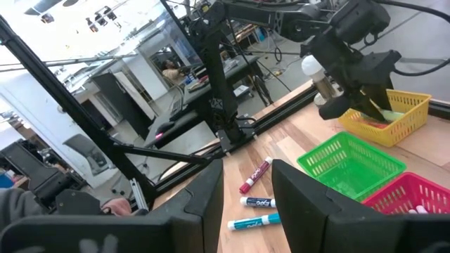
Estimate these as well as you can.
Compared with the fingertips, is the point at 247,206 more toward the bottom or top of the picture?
The point at 247,206 is nearer the bottom of the picture than the fingertips.
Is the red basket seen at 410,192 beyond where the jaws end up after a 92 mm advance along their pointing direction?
yes
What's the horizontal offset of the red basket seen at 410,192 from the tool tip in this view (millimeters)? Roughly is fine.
246 mm to the right, roughly.
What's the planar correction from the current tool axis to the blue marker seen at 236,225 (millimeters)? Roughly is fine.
It's 11 mm to the right and 296 mm down.
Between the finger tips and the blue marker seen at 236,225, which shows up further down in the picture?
In the picture, the blue marker seen at 236,225 appears further down.
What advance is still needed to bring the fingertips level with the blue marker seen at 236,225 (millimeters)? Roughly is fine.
Around 271 mm to go.
